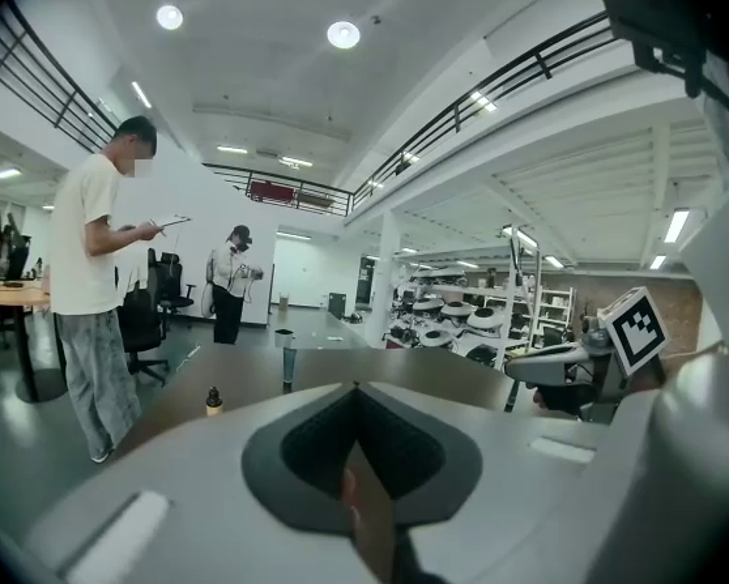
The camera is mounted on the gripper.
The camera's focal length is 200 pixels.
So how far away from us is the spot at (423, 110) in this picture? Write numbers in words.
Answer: Three hundred twenty-seven centimetres
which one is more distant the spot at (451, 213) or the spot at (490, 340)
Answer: The spot at (451, 213)
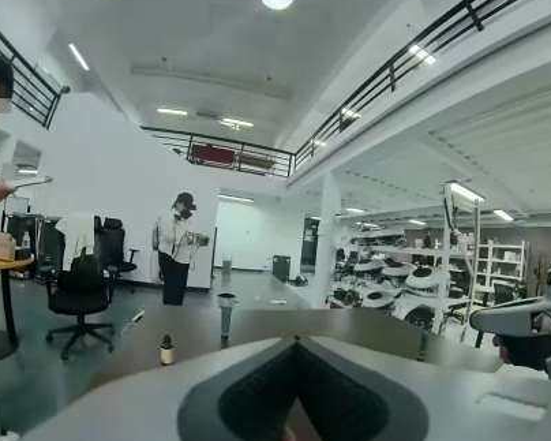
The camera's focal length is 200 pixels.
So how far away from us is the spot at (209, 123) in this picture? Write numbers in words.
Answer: Seven hundred eighty-nine centimetres
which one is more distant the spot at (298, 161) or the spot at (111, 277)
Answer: The spot at (298, 161)
